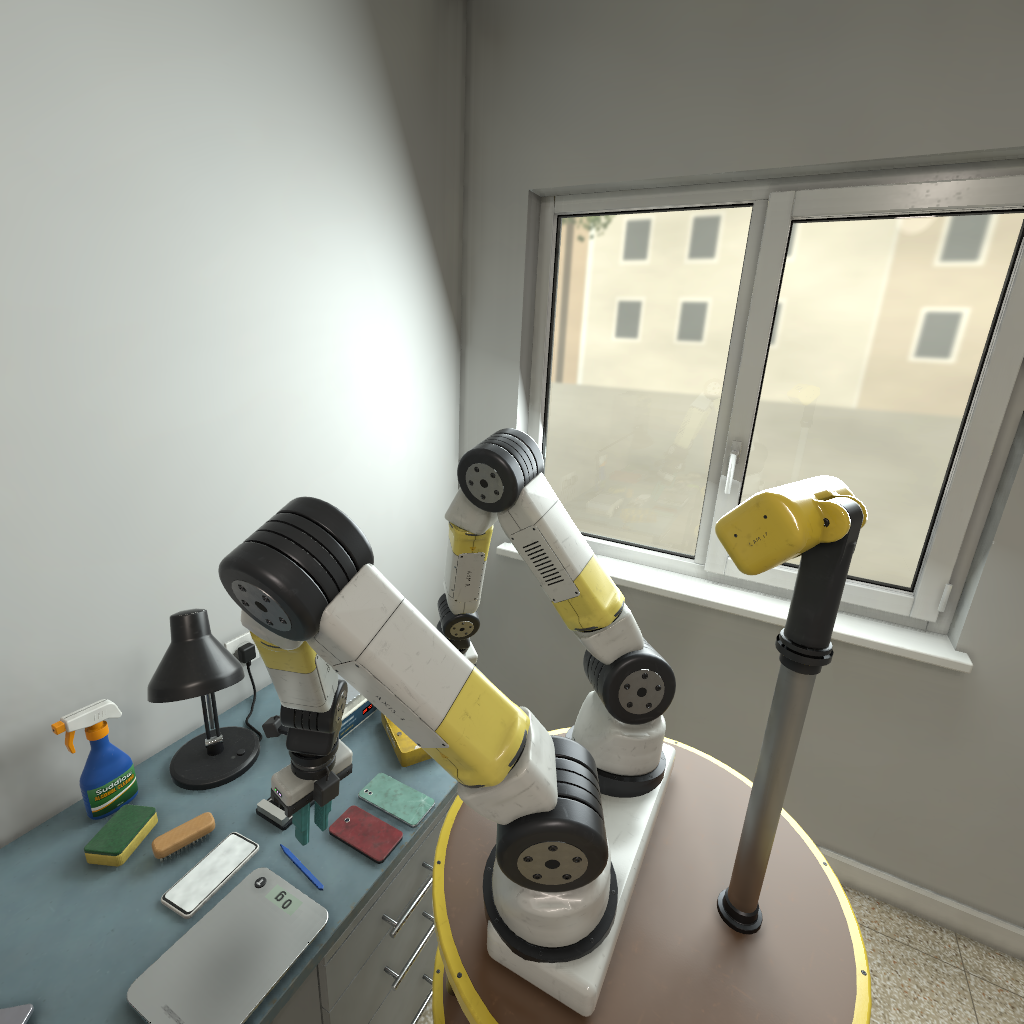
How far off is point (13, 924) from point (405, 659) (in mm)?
886

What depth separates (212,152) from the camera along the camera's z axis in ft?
3.38

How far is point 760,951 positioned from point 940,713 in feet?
3.89

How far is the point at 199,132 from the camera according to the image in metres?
1.00

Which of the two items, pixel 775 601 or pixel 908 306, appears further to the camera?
pixel 908 306

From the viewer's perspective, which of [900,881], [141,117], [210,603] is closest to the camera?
[141,117]

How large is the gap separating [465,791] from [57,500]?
34.56 inches

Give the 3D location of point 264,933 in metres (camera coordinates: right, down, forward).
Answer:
(-0.373, 0.635, 0.800)

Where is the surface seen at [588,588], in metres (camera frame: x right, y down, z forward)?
(0.113, 0.113, 0.788)

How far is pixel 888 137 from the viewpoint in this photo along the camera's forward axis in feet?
4.01

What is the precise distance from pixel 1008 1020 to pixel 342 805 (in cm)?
180.3

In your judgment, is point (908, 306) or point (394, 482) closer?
point (394, 482)

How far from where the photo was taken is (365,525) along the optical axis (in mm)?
1620

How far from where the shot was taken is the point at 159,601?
1.10 m

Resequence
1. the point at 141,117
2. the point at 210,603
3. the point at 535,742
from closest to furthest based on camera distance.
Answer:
the point at 535,742 → the point at 141,117 → the point at 210,603

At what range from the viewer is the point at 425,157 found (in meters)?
1.55

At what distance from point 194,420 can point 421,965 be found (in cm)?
133.4

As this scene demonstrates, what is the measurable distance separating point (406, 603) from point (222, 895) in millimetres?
744

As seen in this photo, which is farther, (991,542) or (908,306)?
(908,306)

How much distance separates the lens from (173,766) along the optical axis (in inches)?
43.06

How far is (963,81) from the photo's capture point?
114.4cm

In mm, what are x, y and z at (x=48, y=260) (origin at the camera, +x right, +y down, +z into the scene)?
(-737, -400, 844)

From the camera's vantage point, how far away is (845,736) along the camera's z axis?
159.8cm
